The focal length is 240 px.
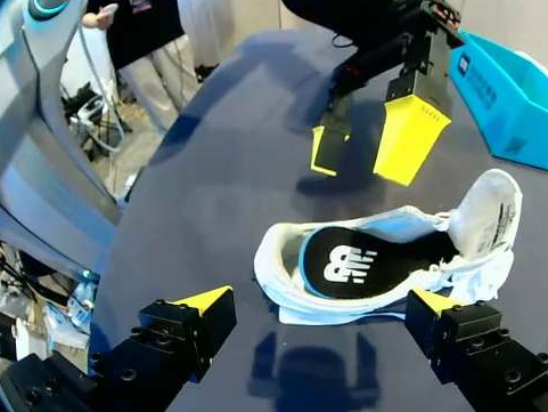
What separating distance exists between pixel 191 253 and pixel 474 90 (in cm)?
62.0

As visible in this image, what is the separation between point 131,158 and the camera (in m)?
1.696

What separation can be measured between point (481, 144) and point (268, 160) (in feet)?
1.309

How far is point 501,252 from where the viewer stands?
8.5 cm

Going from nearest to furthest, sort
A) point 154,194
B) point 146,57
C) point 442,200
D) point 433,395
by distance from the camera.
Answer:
point 433,395
point 442,200
point 154,194
point 146,57

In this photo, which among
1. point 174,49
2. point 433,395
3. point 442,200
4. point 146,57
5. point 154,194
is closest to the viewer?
point 433,395

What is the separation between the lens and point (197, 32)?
172.3 cm

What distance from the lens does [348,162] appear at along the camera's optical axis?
335 millimetres

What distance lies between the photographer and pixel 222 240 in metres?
0.302

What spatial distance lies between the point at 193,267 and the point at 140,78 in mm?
1037

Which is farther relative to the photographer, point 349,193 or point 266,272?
point 349,193

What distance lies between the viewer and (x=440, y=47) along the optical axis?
0.086m

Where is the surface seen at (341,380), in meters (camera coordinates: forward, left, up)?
(0.193, -0.059, -0.181)

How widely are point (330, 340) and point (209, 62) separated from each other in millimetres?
2507

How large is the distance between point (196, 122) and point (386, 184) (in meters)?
0.371

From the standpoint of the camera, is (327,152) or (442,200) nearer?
(327,152)

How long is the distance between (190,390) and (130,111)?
2.766 meters

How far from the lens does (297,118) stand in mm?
403

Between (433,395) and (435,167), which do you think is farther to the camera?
(435,167)

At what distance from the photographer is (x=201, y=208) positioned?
334 mm

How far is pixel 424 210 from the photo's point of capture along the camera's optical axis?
0.274 metres

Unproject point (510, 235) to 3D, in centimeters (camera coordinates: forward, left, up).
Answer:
(8.2, -12.7, -1.7)

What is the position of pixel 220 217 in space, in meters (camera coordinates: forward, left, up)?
(0.321, 0.073, -0.015)
